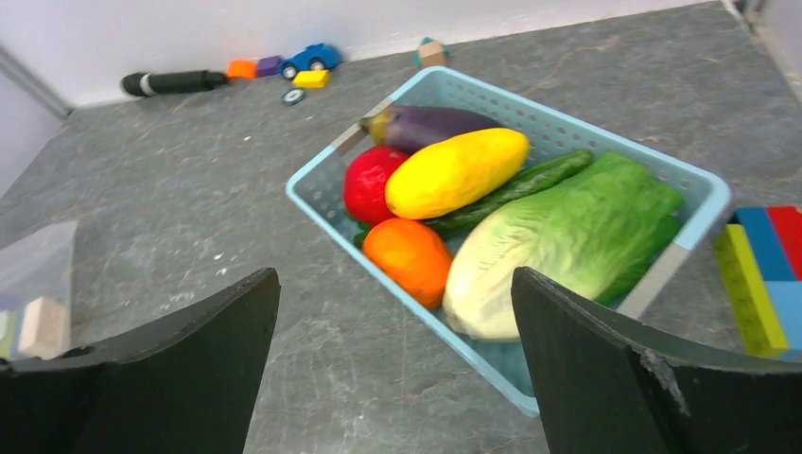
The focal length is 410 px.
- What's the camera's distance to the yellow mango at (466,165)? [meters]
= 0.307
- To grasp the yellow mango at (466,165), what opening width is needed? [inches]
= 2.0
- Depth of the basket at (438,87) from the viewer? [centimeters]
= 43.8
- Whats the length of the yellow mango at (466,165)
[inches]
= 4.8
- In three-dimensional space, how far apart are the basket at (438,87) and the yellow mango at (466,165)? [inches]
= 6.6
